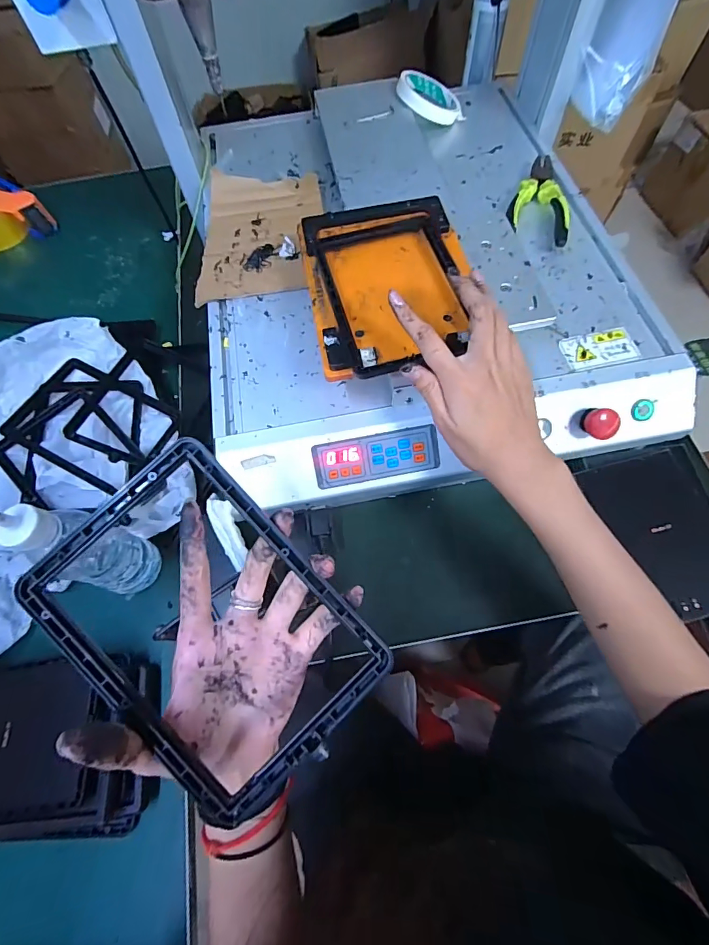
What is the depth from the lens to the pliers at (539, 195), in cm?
49.6
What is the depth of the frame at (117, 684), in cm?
21.7
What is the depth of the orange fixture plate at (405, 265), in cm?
39.5
